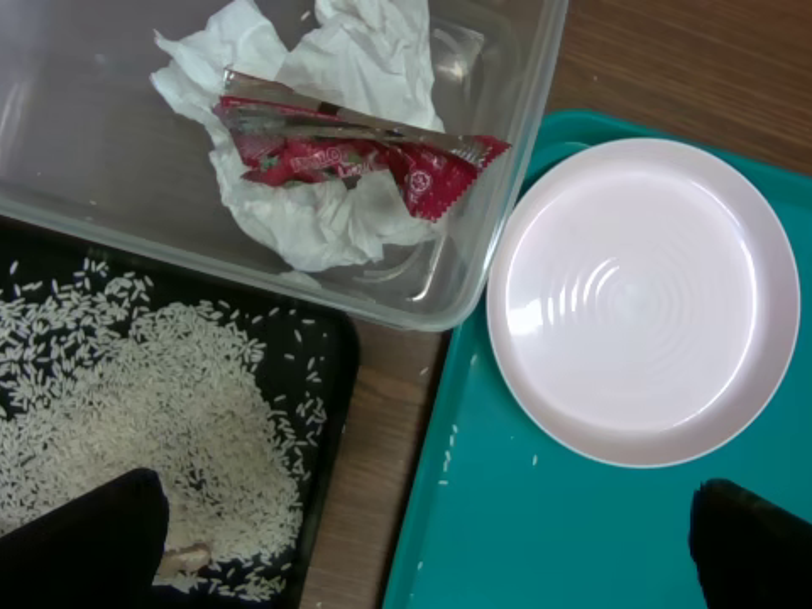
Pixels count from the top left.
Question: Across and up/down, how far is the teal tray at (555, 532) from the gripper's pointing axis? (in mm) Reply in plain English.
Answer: In the tool frame, pointing the fingers straight at the teal tray at (555, 532) calls for a shift of 75 mm to the right and 192 mm down.

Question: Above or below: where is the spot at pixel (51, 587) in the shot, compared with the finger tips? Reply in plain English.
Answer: The spot at pixel (51, 587) appears below the finger tips in the shot.

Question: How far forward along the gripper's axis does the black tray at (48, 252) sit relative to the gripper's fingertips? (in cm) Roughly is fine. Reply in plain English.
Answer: Ignoring sideways offset, the black tray at (48, 252) is ahead of the fingertips along the approach axis by 21 cm.

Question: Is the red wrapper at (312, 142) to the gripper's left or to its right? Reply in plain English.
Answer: The side of the gripper that the red wrapper at (312, 142) is on is the left.

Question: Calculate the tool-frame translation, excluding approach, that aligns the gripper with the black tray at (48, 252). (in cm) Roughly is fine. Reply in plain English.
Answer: Aligning the claw with the black tray at (48, 252) in the gripper's own frame takes 21 cm to the left and 3 cm down.

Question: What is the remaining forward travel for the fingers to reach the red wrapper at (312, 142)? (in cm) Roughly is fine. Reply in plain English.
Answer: Along where the gripper points, the separation between its tips and the red wrapper at (312, 142) is 19 cm.

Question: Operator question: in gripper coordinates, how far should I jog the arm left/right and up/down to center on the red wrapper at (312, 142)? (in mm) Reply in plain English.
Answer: To line the gripper up with the red wrapper at (312, 142) in its own frame, it should move 54 mm to the left and 29 mm up.

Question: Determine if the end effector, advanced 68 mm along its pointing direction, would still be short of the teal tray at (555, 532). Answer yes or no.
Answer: yes

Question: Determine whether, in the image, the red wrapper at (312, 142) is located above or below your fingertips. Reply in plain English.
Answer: In the image, the red wrapper at (312, 142) is above the fingertips.

